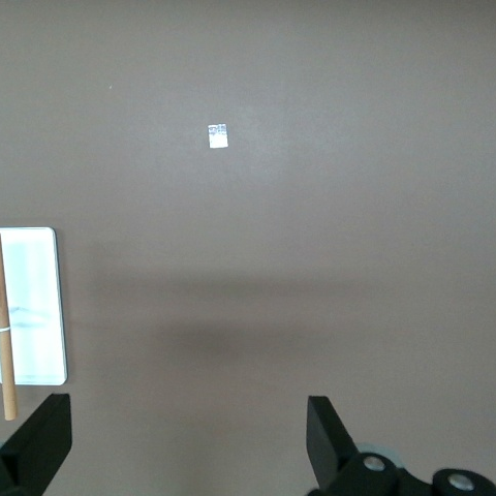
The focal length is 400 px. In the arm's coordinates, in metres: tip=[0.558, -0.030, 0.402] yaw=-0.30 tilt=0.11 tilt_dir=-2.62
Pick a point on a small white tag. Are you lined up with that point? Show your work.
Small white tag: at (218, 129)
Going straight down, the gripper lands at: (230, 248)
Offset right in the image: about -0.013 m
Offset up in the image: about 0.163 m
Image right, in the arm's axes = (cos(yaw), sin(yaw)) = (cos(-0.30), sin(-0.30)) = (0.955, -0.296)
Image up, in the arm's axes = (-sin(yaw), cos(yaw)) = (0.296, 0.955)
Move = offset right * image right + offset up * image up = -0.013 * (0.955, -0.296) + 0.163 * (0.296, 0.955) = (0.036, 0.160) m
Target = tip + move = (0.558, -0.030) + (0.036, 0.160) = (0.594, 0.130) m
Length of the move = sqrt(0.036^2 + 0.160^2) = 0.164 m
Lined up (within 0.02 m)? 0.164 >= 0.02, so no
